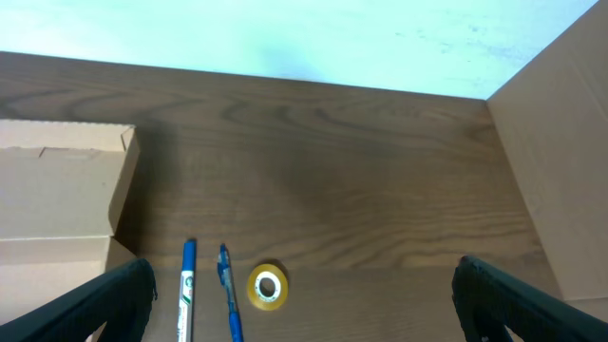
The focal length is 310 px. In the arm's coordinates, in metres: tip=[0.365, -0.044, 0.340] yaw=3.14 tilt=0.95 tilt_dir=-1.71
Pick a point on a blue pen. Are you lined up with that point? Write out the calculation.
Blue pen: at (224, 272)
Going straight down, the gripper lands at: (251, 327)
Error right in the picture ≈ -0.042 m
Error up in the picture ≈ 0.066 m
Picture right, in the arm's axes = (cos(yaw), sin(yaw)) = (cos(3.14), sin(3.14)) = (-1.000, 0.002)
Picture up, in the arm's axes = (-sin(yaw), cos(yaw)) = (-0.002, -1.000)
Move = error right × picture right + error up × picture up = -0.042 × (-1.000, 0.002) + 0.066 × (-0.002, -1.000) = (0.042, -0.066) m
Goal = tip + move = (0.365, -0.044) + (0.042, -0.066) = (0.407, -0.110) m
Length of the move = √(0.042² + (-0.066)²) = 0.078 m
Lined up (within 0.02 m)? 0.078 ≥ 0.02, so no
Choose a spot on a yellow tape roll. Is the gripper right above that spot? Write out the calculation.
Yellow tape roll: at (267, 302)
Going straight down, the gripper lands at: (251, 327)
Error right in the picture ≈ 0.017 m
Error up in the picture ≈ 0.028 m
Picture right, in the arm's axes = (cos(yaw), sin(yaw)) = (cos(3.14), sin(3.14)) = (-1.000, 0.002)
Picture up, in the arm's axes = (-sin(yaw), cos(yaw)) = (-0.002, -1.000)
Move = error right × picture right + error up × picture up = 0.017 × (-1.000, 0.002) + 0.028 × (-0.002, -1.000) = (-0.017, -0.028) m
Goal = tip + move = (0.365, -0.044) + (-0.017, -0.028) = (0.348, -0.072) m
Length of the move = √((-0.017)² + (-0.028)²) = 0.033 m
Lined up (within 0.02 m)? 0.033 ≥ 0.02, so no
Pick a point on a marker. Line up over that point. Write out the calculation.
Marker: at (188, 262)
Going straight down, the gripper lands at: (251, 327)
Error right in the picture ≈ -0.089 m
Error up in the picture ≈ 0.075 m
Picture right, in the arm's axes = (cos(yaw), sin(yaw)) = (cos(3.14), sin(3.14)) = (-1.000, 0.002)
Picture up, in the arm's axes = (-sin(yaw), cos(yaw)) = (-0.002, -1.000)
Move = error right × picture right + error up × picture up = -0.089 × (-1.000, 0.002) + 0.075 × (-0.002, -1.000) = (0.089, -0.075) m
Goal = tip + move = (0.365, -0.044) + (0.089, -0.075) = (0.454, -0.119) m
Length of the move = √(0.089² + (-0.075)²) = 0.116 m
Lined up to begin with (within 0.02 m)? 0.116 ≥ 0.02, so no
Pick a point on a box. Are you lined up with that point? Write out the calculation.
Box: at (68, 161)
Going straight down, the gripper lands at: (251, 327)
Error right in the picture ≈ -0.242 m
Error up in the picture ≈ 0.177 m
Picture right, in the arm's axes = (cos(yaw), sin(yaw)) = (cos(3.14), sin(3.14)) = (-1.000, 0.002)
Picture up, in the arm's axes = (-sin(yaw), cos(yaw)) = (-0.002, -1.000)
Move = error right × picture right + error up × picture up = -0.242 × (-1.000, 0.002) + 0.177 × (-0.002, -1.000) = (0.242, -0.177) m
Goal = tip + move = (0.365, -0.044) + (0.242, -0.177) = (0.607, -0.221) m
Length of the move = √(0.242² + (-0.177)²) = 0.300 m
Lined up (within 0.02 m)? 0.300 ≥ 0.02, so no
